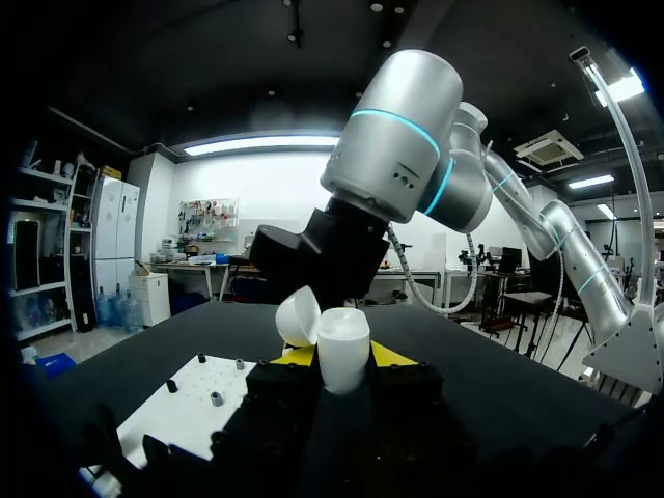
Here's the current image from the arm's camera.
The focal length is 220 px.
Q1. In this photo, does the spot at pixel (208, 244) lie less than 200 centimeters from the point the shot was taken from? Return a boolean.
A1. false

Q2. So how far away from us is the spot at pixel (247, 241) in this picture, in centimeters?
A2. 292.5 centimeters

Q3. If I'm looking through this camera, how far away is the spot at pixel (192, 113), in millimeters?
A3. 2245 millimeters

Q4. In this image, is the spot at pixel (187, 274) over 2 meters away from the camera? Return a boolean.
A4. true

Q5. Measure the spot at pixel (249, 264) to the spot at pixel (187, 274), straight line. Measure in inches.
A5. 49.9 inches

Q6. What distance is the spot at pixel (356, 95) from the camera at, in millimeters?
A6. 2505 millimeters

